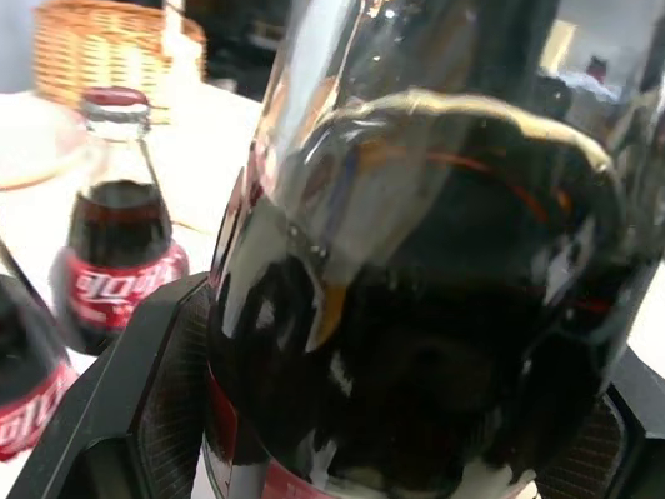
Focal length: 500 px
What depth does the camera see the surface at column 168, row 380 at? Roughly is fine. Use a full sentence. In camera coordinates, the surface at column 168, row 380 has a depth of 7 centimetres.
Taking the surface at column 295, row 490 as the reference, how far behind it is the surface at column 183, row 36 in depth? Roughly is fine. Use a full sentence. The distance from the camera to the surface at column 183, row 36 exceeds that to the surface at column 295, row 490 by 49 centimetres.
How far do you reckon the surface at column 168, row 380 is from the surface at column 183, row 36? Roughly is fine. Use a full sentence. Between the surface at column 168, row 380 and the surface at column 183, row 36, the distance is 57 centimetres.
